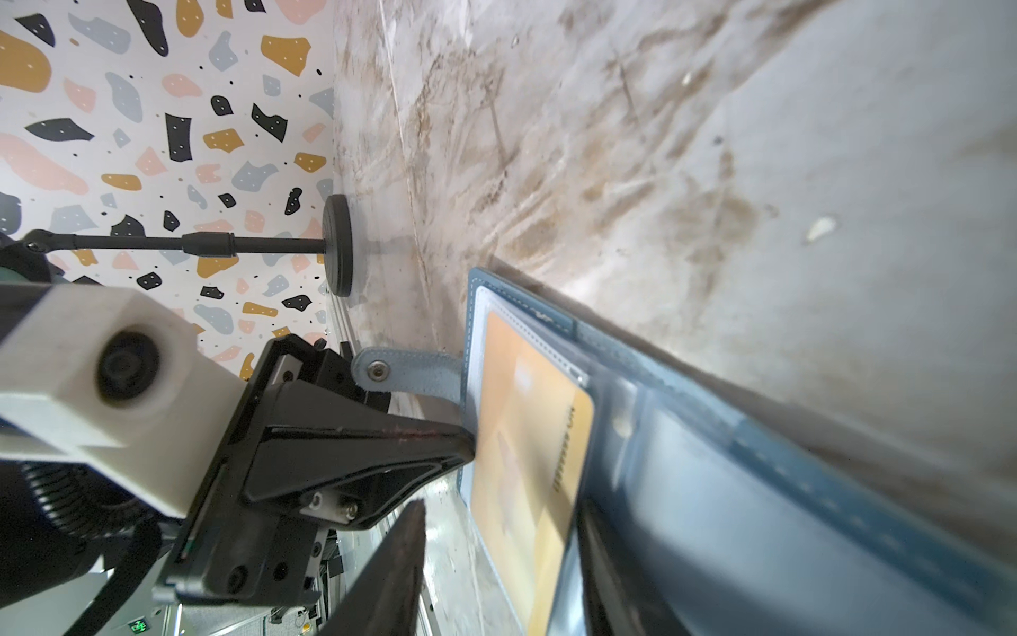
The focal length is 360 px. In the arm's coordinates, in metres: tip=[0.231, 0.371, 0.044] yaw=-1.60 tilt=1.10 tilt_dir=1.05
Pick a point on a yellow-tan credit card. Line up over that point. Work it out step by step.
Yellow-tan credit card: at (534, 425)
Going straight down, the gripper lands at: (538, 503)
Gap right in the picture ~ -0.002 m
Gap up in the picture ~ 0.021 m
Picture right, in the arm's axes = (cos(yaw), sin(yaw)) = (cos(-1.60), sin(-1.60)) = (-0.029, -1.000)
Picture up, in the arm's axes = (-sin(yaw), cos(yaw)) = (1.000, -0.029)
Move = gap right * picture right + gap up * picture up = -0.002 * (-0.029, -1.000) + 0.021 * (1.000, -0.029) = (0.021, 0.001) m
New position = tip + move = (0.231, 0.371) + (0.021, 0.001) = (0.252, 0.372) m
Length of the move = sqrt(0.021**2 + 0.001**2) = 0.021 m
Already lined up (within 0.02 m)? 0.021 >= 0.02, so no
